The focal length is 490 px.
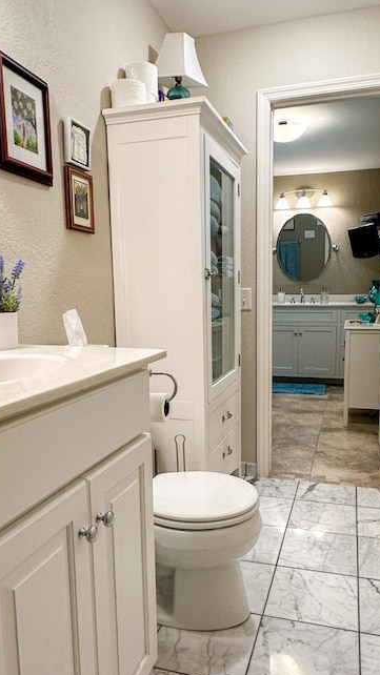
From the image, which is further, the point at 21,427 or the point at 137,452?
the point at 137,452

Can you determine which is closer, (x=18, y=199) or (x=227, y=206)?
(x=18, y=199)

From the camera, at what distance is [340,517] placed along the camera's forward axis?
2.20 metres

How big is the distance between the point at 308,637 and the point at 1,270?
138 centimetres

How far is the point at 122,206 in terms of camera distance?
6.44ft

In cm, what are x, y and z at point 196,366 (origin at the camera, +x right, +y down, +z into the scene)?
(3, 12, 193)

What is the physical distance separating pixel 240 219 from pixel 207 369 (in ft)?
3.14

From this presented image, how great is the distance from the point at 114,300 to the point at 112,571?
124 cm

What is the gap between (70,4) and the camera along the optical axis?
1.71 m

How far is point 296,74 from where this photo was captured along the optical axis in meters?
2.49

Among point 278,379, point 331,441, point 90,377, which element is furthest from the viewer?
point 278,379

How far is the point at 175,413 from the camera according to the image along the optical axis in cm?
196

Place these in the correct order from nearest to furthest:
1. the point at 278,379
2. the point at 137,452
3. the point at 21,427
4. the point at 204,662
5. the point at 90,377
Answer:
the point at 21,427 → the point at 90,377 → the point at 137,452 → the point at 204,662 → the point at 278,379

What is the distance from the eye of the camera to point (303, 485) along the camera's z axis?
2.59 m

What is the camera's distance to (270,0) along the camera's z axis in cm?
232

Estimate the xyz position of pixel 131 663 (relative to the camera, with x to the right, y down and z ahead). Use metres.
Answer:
(-0.13, 0.71, 1.02)

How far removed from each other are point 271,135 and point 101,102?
1.03 metres

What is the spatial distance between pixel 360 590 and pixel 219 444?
810 mm

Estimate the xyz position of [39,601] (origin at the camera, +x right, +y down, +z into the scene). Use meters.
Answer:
(-0.22, 0.40, 0.72)

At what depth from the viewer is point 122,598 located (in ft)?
3.24

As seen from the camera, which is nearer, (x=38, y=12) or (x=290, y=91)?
(x=38, y=12)

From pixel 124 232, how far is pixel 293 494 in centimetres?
154

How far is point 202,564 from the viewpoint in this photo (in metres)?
1.40
